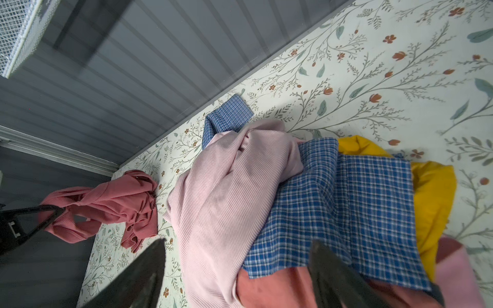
Along the approach vector, what's the offset from the TCP to the pale pink garment at 230,181? Report lengths in mm. No need to be exact. Answer: 95
How far must I push the gripper forward so the fingertips line up with the blue checked fabric at 333,202? Report lengths in mm. No need to be exact. Answer: 60
Is the blue checked fabric at 333,202 sitting left or right of the fingertips? Answer: right
